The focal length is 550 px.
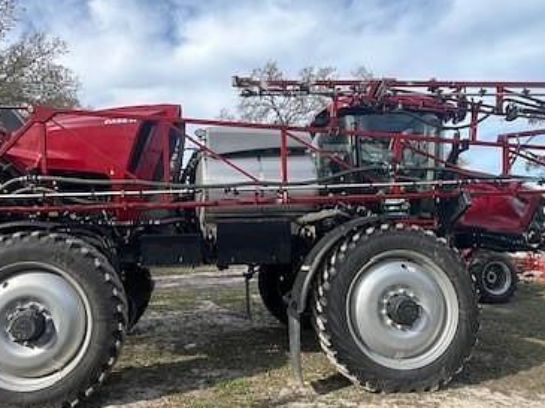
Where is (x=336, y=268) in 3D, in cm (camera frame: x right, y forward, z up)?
(50, 441, -51)

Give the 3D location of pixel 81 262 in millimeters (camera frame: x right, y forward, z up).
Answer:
(-1422, 3969, -433)

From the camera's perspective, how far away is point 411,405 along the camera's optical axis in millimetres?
4057

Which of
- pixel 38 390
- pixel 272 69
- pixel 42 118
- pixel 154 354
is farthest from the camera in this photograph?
pixel 272 69

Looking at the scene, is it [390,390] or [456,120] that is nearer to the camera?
[390,390]

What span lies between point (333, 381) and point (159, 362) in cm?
167

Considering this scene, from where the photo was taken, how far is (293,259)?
17.2 feet

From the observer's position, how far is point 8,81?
15790 millimetres

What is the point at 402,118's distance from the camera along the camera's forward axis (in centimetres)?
587

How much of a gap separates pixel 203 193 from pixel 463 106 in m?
2.77

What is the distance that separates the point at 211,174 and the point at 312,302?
149cm

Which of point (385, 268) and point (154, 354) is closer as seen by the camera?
point (385, 268)

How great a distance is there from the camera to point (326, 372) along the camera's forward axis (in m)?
4.89

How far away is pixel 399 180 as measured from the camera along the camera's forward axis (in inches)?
215

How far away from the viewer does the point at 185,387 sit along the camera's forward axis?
4392 millimetres

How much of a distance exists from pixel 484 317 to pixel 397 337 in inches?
155

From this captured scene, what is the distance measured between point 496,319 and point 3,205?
21.1 ft

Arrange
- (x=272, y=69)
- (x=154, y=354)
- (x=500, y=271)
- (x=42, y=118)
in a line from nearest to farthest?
(x=42, y=118) → (x=154, y=354) → (x=500, y=271) → (x=272, y=69)

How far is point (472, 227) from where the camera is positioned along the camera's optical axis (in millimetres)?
10138

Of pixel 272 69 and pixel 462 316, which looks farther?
pixel 272 69

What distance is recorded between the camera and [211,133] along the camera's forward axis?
5162mm

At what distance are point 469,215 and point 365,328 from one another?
6.32 meters

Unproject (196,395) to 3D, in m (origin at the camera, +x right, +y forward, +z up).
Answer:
(-0.59, 4.20, -1.47)
